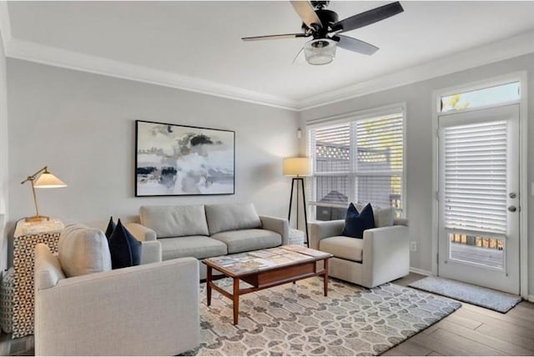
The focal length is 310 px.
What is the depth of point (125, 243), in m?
2.07
